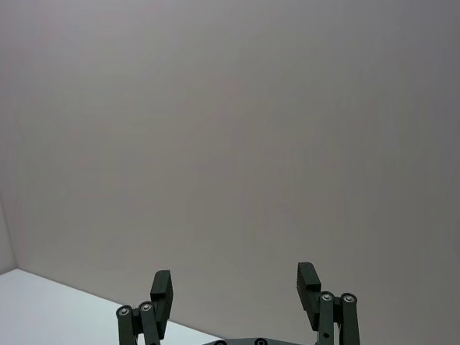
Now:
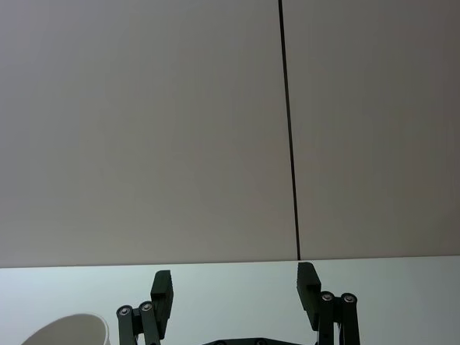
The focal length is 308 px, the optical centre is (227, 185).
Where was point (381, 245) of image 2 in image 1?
out of view
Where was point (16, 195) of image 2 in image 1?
[156, 234]
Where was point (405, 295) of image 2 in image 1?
out of view
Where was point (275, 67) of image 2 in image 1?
out of view
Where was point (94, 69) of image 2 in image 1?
[281, 112]
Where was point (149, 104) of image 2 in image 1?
[341, 161]
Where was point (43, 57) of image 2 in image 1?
[227, 94]
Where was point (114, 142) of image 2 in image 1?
[281, 199]
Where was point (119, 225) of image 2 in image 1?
[258, 298]
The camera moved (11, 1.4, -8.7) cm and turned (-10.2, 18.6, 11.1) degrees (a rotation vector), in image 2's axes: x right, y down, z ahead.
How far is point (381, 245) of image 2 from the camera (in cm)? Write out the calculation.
Same point in image 1: out of view, so can't triangulate
Depth ≈ 46.8 cm
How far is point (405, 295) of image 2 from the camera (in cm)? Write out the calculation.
Same point in image 1: out of view, so can't triangulate
Depth ≈ 41.5 cm
